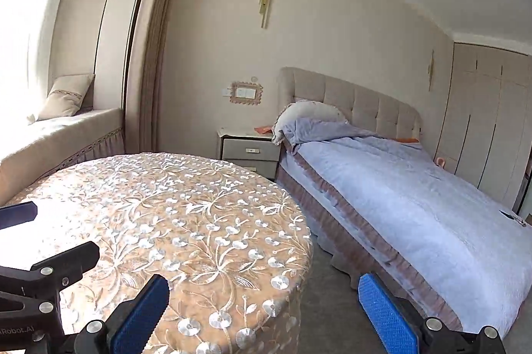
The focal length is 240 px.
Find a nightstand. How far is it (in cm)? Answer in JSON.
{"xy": [250, 149], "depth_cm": 171.6}
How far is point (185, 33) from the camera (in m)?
1.450
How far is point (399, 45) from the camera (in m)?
1.866
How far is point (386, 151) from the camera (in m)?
1.786
